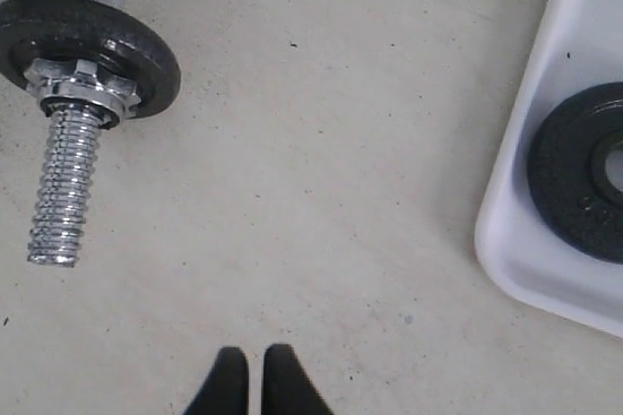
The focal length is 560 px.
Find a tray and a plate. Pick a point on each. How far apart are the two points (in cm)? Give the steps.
Tray: pixel (515, 249), depth ≈ 28.9 cm
Plate: pixel (585, 171), depth ≈ 28.0 cm
Offset in the image plane ≈ 4.9 cm
Depth offset = 28.9 - 28.0 = 0.9 cm
Total distance = √(offset in the image plane² + depth offset²) = √(4.9² + 0.9²) = 5.0 cm
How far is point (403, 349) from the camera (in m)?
0.287
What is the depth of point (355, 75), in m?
0.315
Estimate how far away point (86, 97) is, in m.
0.242
